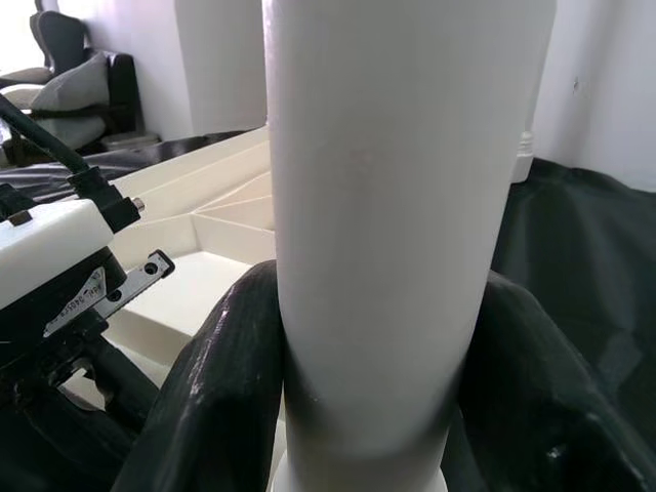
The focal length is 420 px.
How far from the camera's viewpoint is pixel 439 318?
2.37 inches

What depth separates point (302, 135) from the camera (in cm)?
5.6

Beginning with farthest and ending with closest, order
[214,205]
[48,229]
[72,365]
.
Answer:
[214,205], [72,365], [48,229]

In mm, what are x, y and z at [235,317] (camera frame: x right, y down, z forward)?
(-14, 12, 65)

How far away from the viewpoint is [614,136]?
19.62 inches

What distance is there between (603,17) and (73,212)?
23.68 inches

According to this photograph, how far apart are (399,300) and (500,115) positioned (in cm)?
2.8

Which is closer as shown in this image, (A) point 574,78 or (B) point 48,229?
(B) point 48,229

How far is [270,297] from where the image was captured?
70 millimetres

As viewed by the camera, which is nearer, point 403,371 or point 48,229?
point 403,371

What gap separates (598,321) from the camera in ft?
0.996

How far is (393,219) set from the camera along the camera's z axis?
55mm

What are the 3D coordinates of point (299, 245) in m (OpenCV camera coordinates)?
(-0.004, 0.001, 0.061)

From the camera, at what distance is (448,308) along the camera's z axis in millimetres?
60

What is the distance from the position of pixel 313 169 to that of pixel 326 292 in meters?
0.018

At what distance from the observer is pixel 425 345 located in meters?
0.061

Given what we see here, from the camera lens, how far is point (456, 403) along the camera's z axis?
0.247ft

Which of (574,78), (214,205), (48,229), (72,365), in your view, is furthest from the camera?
(574,78)

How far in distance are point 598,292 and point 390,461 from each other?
1.087 ft

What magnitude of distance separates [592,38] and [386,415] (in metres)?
0.601

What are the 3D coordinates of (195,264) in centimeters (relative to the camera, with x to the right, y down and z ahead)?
(-12.3, 2.3, 38.5)

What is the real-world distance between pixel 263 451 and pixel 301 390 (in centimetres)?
1.2
